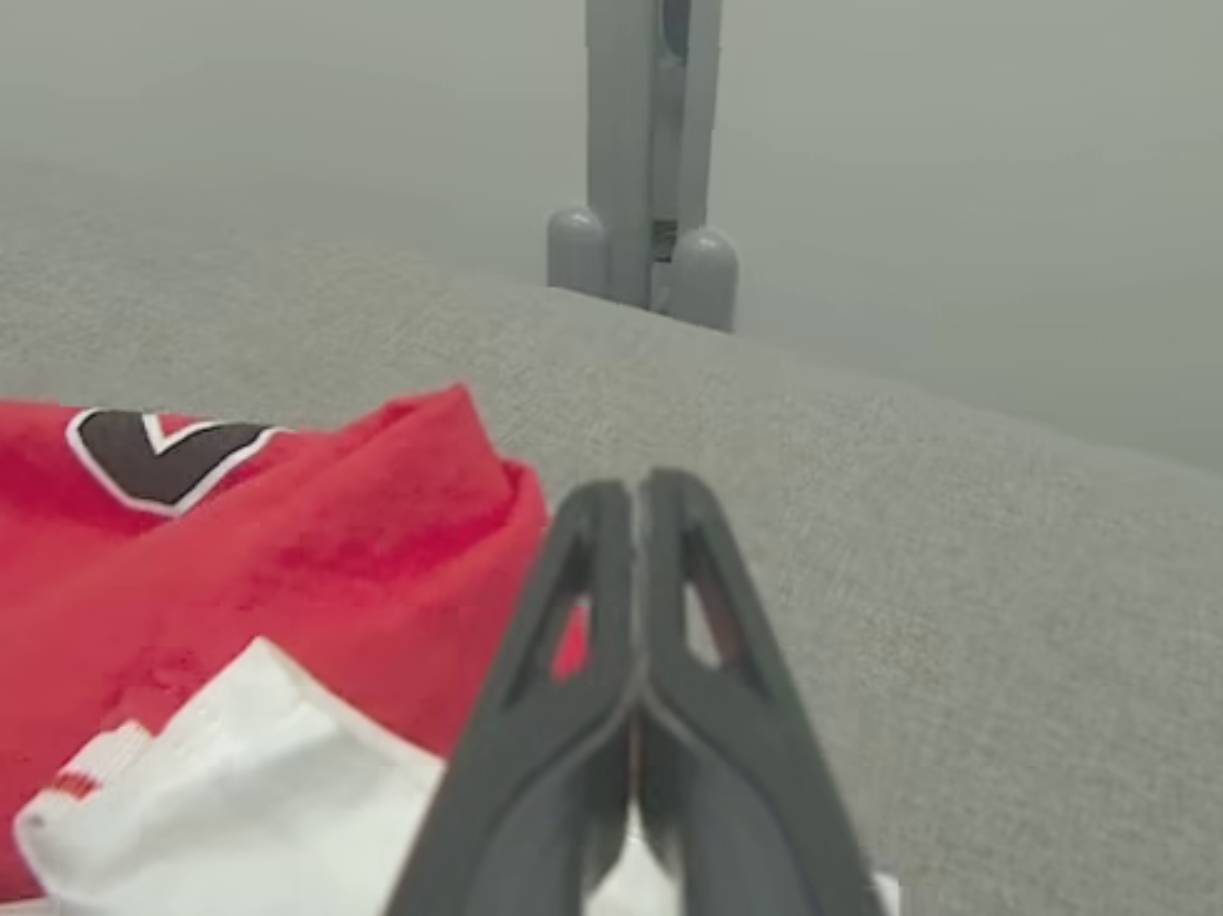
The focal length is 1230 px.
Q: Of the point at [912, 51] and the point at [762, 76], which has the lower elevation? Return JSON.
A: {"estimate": "point at [762, 76]"}
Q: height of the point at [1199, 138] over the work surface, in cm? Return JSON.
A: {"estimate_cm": 2.1}
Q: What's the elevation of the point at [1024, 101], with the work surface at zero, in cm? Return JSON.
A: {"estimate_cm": 2.0}
